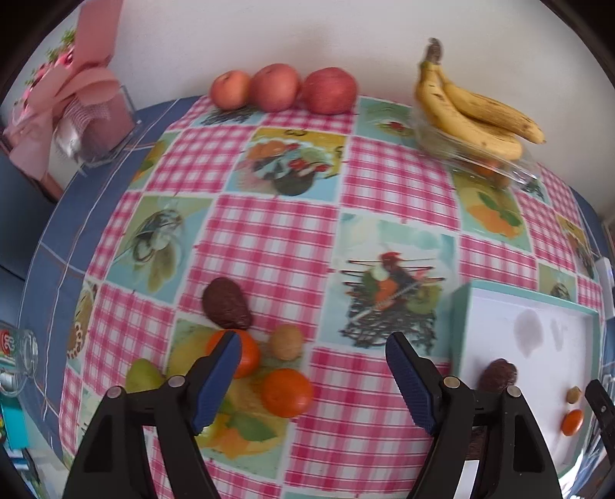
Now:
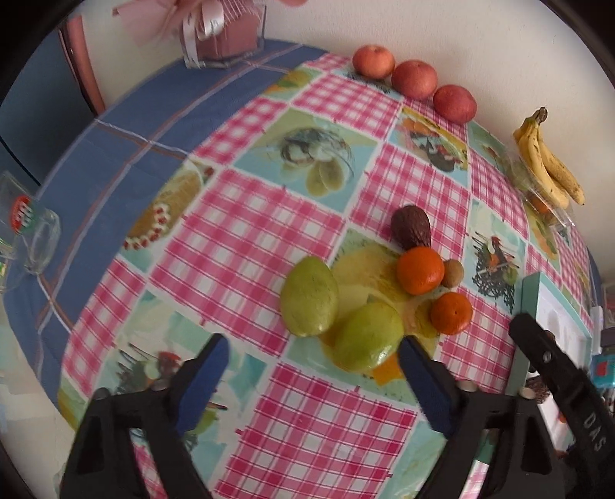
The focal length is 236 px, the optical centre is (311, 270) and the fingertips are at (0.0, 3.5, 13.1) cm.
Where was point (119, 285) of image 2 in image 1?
[71, 384]
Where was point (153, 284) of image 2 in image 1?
[85, 383]
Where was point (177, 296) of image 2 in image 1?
[96, 390]
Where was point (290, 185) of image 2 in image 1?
[137, 287]
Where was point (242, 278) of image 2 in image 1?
[121, 375]
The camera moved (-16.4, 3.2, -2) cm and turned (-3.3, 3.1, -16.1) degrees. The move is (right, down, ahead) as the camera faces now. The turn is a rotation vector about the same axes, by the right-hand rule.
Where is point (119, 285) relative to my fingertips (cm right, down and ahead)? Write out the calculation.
Same point in image 1: (71, 384)
Lens distortion: too large to triangulate
Estimated depth ≈ 15.2 cm
Right of the camera ≈ -16.4 cm
Down from the camera ≈ 1.2 cm
Offset = (right, down, depth) − fingertips = (-16.4, 1.2, 15.2) − (0.0, 3.5, 13.1) = (-16.4, -2.3, 2.1) cm
If I closed now, would that point be between the fingertips? no
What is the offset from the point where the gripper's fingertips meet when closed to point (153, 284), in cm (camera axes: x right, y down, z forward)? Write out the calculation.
Same point in image 1: (85, 383)
Lens distortion: too large to triangulate
Estimated depth ≈ 15.9 cm
Right of the camera ≈ -12.7 cm
Down from the camera ≈ 1.1 cm
Offset = (right, down, depth) − fingertips = (-12.7, 1.1, 15.9) − (0.0, 3.5, 13.1) = (-12.7, -2.4, 2.8) cm
If I closed now, would that point be between the fingertips? no
